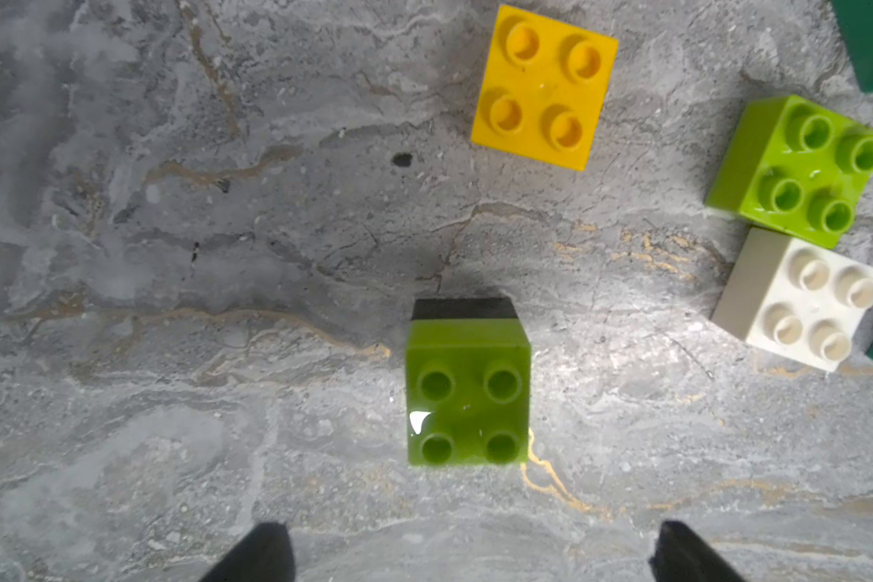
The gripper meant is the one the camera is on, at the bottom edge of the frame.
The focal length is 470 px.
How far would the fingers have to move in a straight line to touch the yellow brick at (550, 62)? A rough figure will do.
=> 11 centimeters
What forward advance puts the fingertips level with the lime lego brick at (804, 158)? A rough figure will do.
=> 7 centimeters
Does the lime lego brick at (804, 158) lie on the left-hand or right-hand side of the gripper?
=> Right
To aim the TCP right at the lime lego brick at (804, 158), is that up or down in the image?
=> Up
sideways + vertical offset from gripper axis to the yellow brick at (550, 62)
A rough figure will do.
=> Right: 2 centimeters; up: 8 centimeters
